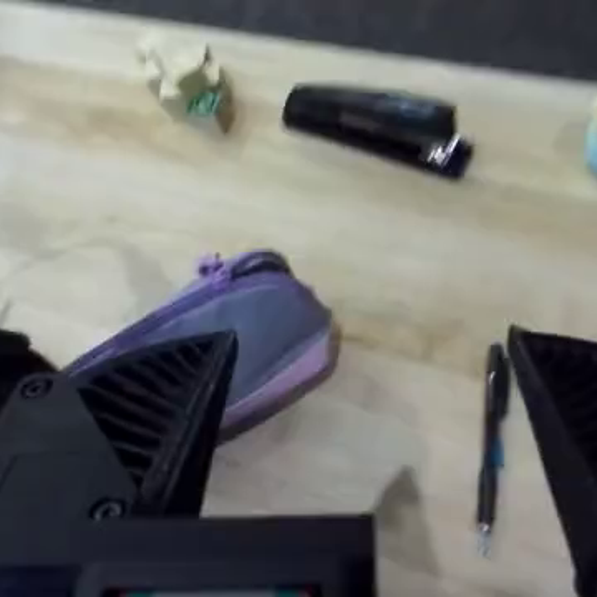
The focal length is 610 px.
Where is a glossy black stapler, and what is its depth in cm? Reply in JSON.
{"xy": [393, 123], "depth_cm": 51.5}
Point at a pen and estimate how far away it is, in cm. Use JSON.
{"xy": [496, 390], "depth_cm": 43.3}
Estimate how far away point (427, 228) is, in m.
0.515
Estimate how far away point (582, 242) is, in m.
0.489
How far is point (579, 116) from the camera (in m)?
0.553
